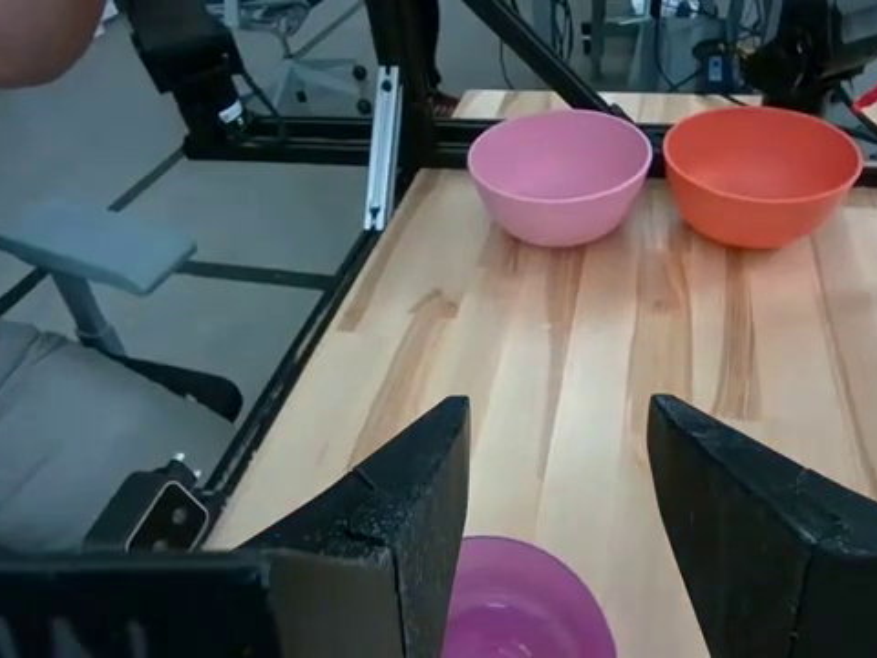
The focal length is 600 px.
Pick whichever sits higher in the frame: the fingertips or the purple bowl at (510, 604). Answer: The fingertips.
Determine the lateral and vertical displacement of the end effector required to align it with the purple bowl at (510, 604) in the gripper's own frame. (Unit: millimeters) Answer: Left: 12 millimeters / down: 185 millimeters.
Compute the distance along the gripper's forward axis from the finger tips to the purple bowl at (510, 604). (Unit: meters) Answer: Around 0.139 meters.
